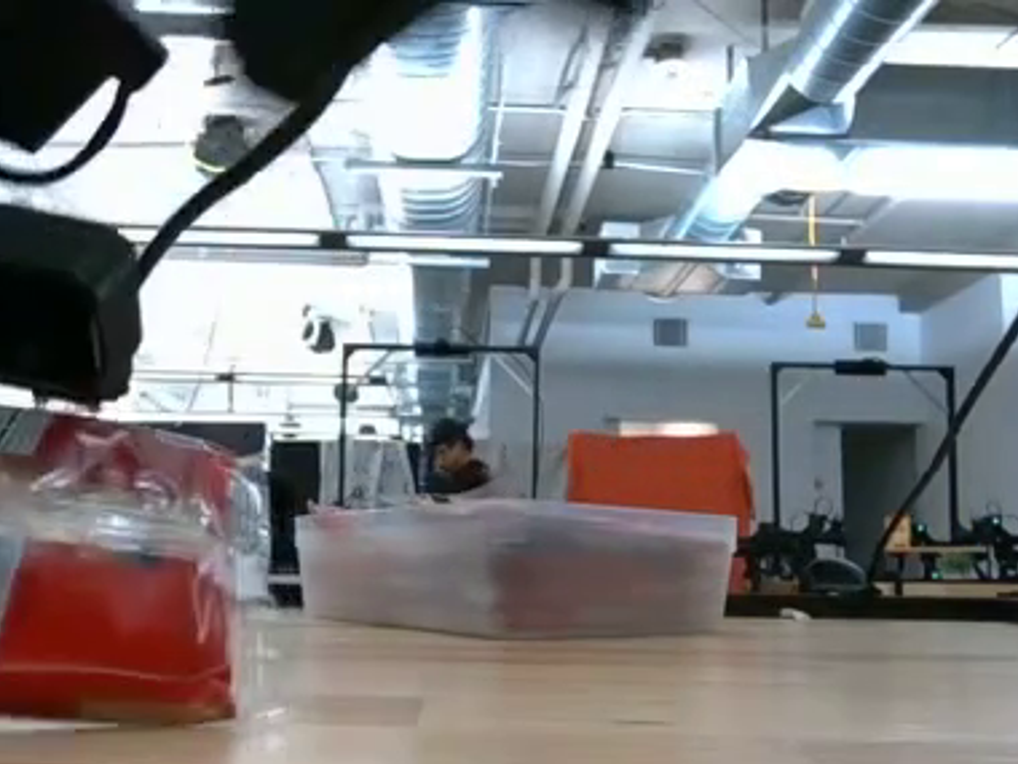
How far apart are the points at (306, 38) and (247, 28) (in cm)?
1.0
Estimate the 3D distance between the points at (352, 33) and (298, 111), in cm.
1.4
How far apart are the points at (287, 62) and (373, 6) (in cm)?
1.9
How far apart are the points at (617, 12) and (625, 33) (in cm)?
0.8
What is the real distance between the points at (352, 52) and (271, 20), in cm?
1.5
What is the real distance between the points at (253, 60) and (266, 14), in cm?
0.7
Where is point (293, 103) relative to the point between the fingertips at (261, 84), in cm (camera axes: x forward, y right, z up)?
0.1, 0.5, -0.3
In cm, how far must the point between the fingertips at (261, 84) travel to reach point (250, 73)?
0.6
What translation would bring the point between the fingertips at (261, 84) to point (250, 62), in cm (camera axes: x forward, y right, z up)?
-0.6, 0.0, 0.1
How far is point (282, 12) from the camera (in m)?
0.13
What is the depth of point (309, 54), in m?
0.13
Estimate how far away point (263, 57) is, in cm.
13.1
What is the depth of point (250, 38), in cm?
13.1
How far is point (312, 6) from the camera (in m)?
0.13
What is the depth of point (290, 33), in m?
0.13
